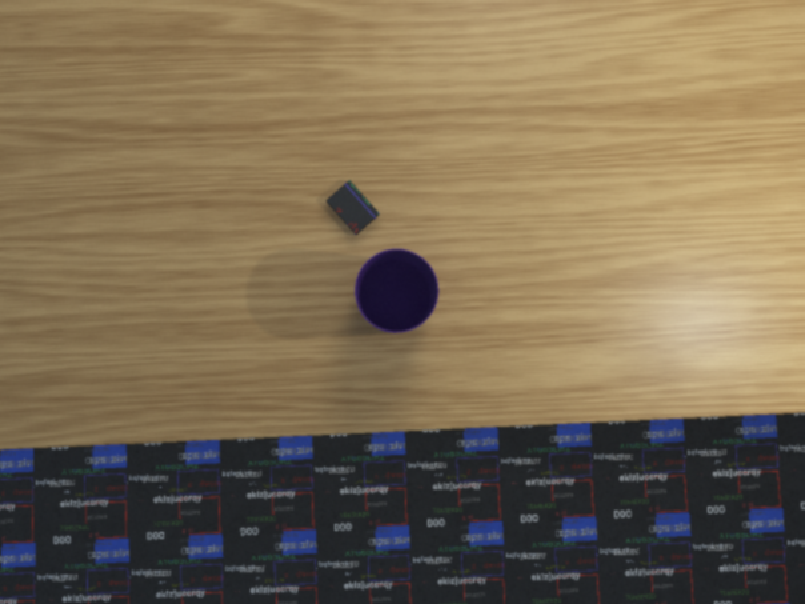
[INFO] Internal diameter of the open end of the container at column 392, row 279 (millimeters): 89 millimetres
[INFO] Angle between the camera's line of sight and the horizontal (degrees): 85°
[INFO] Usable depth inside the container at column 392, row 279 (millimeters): 74 millimetres
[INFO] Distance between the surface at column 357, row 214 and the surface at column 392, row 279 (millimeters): 90 millimetres
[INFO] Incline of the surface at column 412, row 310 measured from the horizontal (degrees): 0°
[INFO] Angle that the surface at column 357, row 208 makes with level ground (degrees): 0°
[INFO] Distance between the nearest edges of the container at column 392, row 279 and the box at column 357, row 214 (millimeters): 44 millimetres
